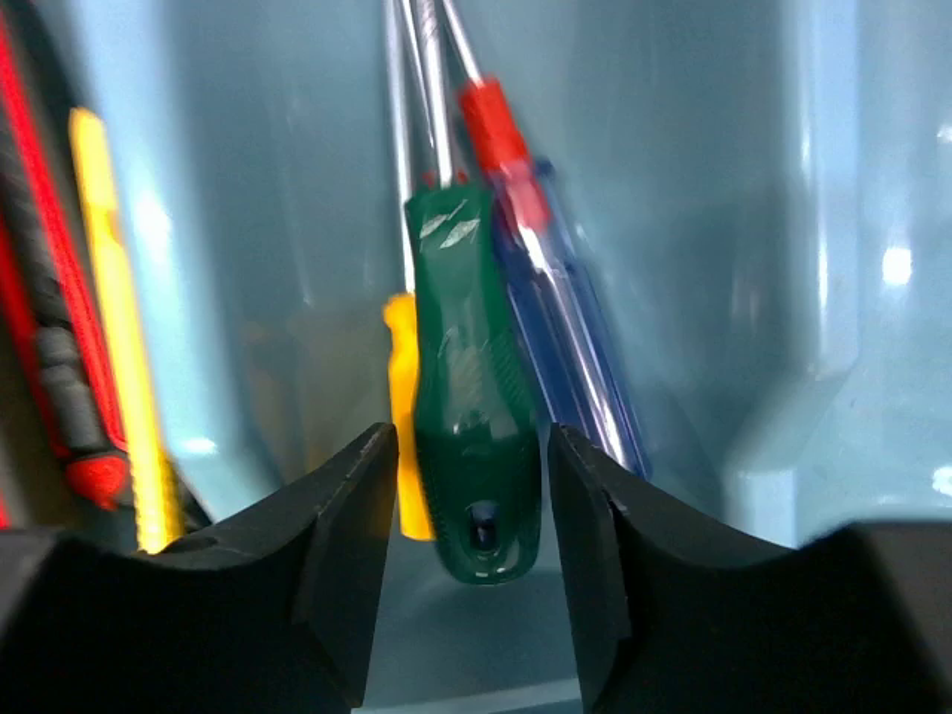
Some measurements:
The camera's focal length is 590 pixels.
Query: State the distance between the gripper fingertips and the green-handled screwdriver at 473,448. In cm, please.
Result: 1.6
